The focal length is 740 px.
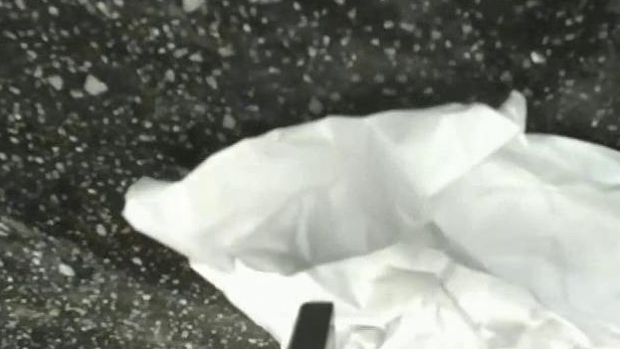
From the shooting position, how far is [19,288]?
0.815 ft

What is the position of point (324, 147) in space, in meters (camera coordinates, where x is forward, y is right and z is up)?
(0.179, 0.004, 0.006)

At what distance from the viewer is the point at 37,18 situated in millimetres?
177

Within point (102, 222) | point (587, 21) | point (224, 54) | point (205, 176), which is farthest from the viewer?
point (102, 222)

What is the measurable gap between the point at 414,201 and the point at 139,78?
0.071 metres

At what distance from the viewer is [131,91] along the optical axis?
0.184 m

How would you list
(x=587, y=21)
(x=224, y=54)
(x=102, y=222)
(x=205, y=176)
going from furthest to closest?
(x=102, y=222) → (x=205, y=176) → (x=224, y=54) → (x=587, y=21)

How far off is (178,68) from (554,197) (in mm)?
92

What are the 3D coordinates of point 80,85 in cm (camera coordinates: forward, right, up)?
(18.7, -5.4, 2.1)

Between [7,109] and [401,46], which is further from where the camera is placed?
[7,109]

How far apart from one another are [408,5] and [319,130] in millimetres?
39

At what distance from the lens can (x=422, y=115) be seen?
168 mm

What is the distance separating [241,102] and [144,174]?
0.130 feet

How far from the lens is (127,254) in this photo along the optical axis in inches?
8.86

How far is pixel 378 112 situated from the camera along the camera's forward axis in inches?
6.73

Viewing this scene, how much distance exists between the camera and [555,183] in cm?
16.8

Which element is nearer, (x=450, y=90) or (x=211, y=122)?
(x=450, y=90)

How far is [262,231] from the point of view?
0.630 feet

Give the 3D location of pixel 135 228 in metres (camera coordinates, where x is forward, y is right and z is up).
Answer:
(0.216, -0.049, -0.016)

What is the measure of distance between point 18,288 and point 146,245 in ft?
0.186

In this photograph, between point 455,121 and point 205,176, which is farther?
point 205,176

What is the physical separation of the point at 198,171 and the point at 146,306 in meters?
0.069

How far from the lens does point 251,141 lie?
185 millimetres
